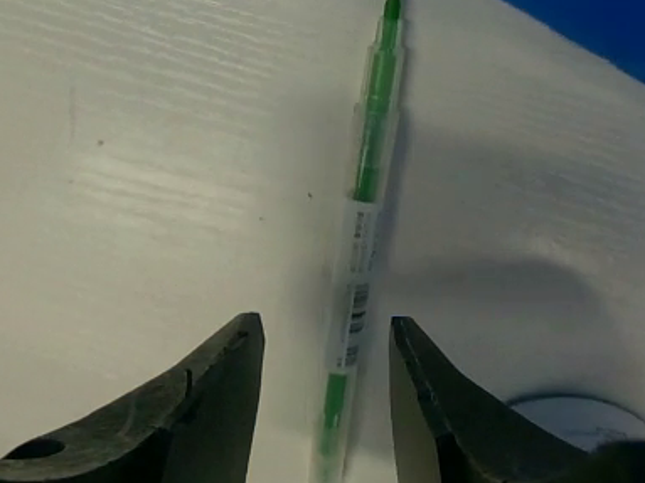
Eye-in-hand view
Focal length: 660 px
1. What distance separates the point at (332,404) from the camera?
185 mm
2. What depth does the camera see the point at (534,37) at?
139 mm
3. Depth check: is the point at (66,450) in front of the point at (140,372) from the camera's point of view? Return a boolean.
true
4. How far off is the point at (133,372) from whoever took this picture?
189 mm
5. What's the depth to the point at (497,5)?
137 mm
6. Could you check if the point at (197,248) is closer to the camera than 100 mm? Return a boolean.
false
